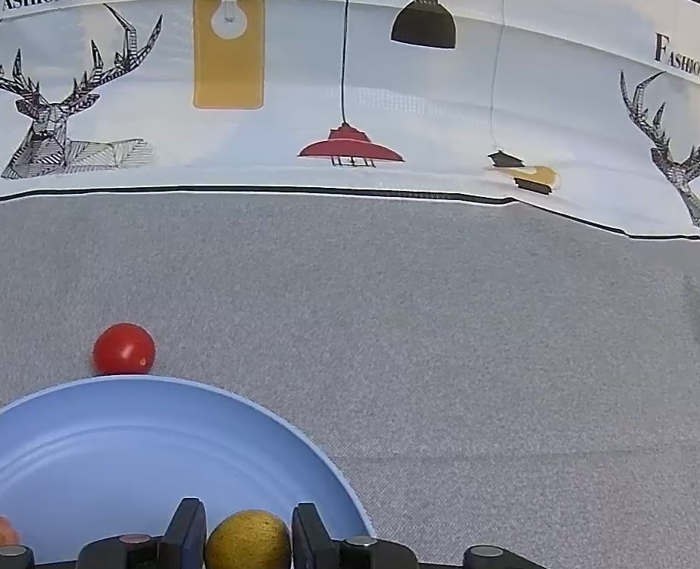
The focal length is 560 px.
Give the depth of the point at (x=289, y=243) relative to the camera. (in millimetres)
359 mm
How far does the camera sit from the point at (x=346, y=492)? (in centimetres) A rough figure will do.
21 cm
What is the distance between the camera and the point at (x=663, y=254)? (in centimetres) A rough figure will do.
43 cm
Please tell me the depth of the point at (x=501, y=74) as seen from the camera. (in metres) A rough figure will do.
0.50 m
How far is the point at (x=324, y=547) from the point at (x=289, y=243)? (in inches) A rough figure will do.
11 in
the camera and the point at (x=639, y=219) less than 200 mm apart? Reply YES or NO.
NO
